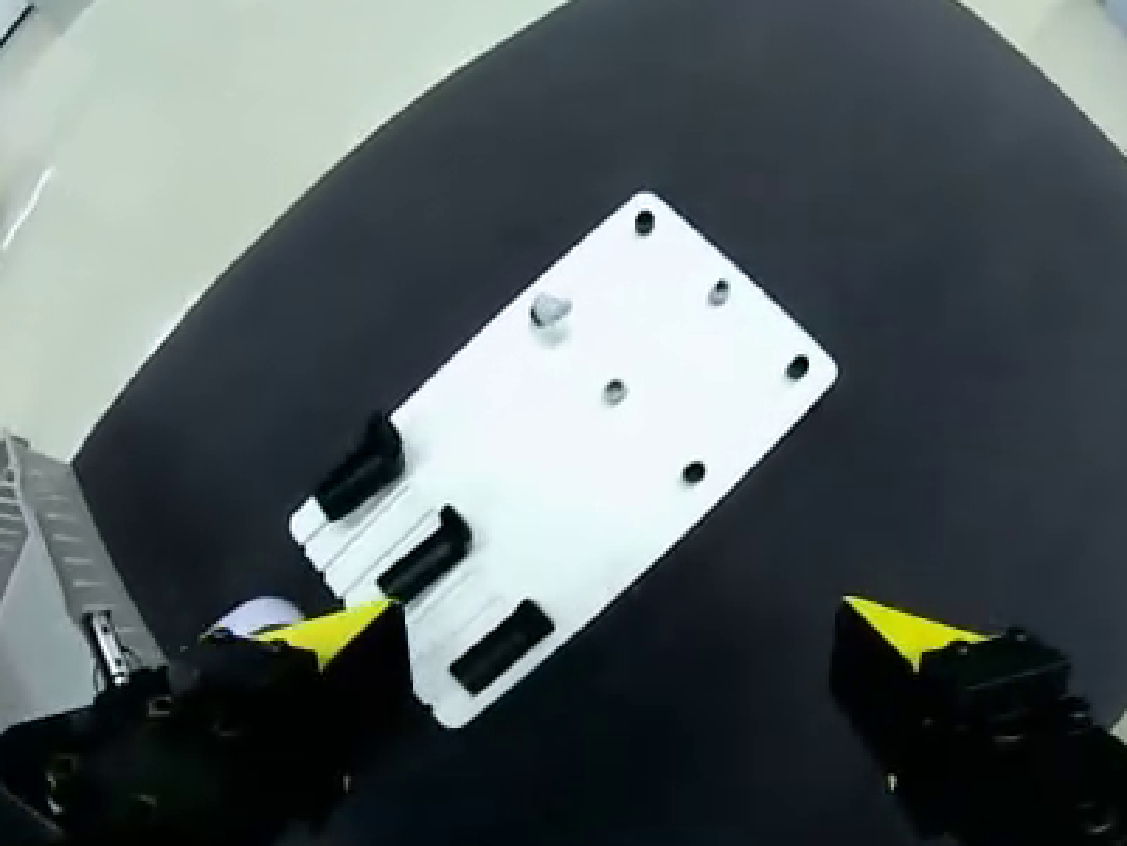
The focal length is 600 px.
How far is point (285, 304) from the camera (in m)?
0.34
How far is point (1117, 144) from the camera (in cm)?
38.3
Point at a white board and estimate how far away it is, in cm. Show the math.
Position in the image: (571, 476)
Edge pixels: (460, 352), (657, 561)
Apparent size = √((657 − 460)² + (561 − 352)²) = 287 px
Physical size ≈ 15.8 cm
Depth = focal length × physical size ÷ apparent size = 600 × 15.8 ÷ 287 = 33.0 cm
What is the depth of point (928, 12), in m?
0.39
